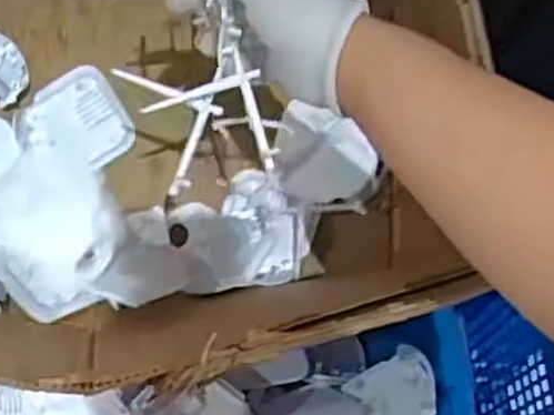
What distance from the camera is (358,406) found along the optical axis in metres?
0.827

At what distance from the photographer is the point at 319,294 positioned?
777mm

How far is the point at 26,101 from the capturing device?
709 mm

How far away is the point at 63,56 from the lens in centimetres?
73.1

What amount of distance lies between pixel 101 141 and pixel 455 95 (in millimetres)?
407

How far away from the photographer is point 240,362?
50.7 centimetres

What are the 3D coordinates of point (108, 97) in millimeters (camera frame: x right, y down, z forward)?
(-158, -102, 720)

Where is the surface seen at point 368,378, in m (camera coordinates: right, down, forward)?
(0.092, 0.183, 0.842)

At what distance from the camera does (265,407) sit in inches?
33.72

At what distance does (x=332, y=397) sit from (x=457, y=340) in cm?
14.8

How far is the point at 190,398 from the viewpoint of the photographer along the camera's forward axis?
0.800 metres

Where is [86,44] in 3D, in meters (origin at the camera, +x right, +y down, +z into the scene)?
(-0.182, -0.153, 0.735)

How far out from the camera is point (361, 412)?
0.823 metres

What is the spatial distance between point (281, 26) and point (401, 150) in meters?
0.103

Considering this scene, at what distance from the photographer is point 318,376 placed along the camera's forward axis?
0.876 meters

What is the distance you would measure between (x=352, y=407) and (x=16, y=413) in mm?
353
